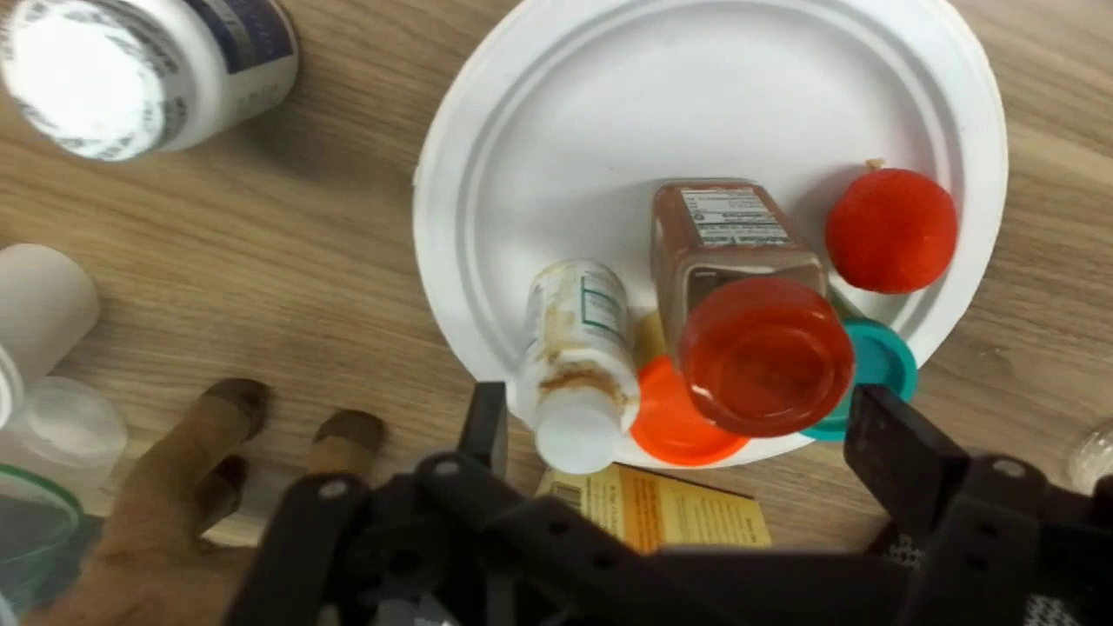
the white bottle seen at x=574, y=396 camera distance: 19.5 centimetres.
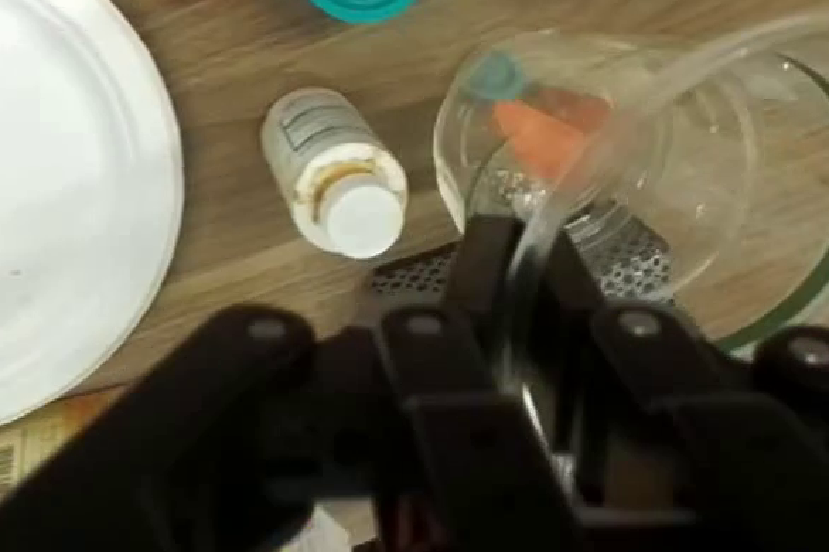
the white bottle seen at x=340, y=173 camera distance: 35.5 centimetres.
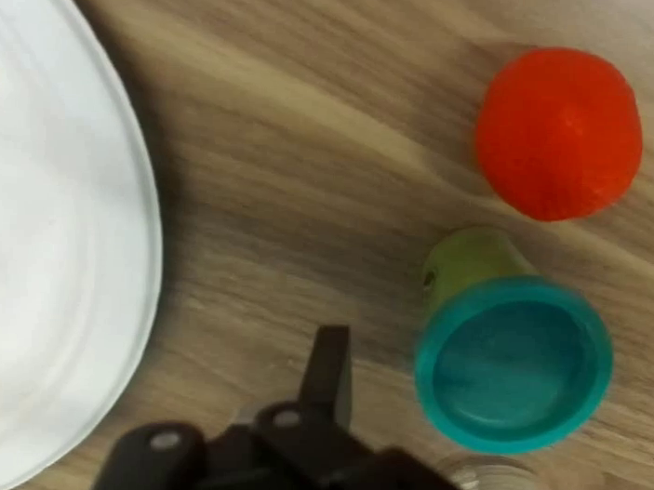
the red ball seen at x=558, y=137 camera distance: 15.7 centimetres.
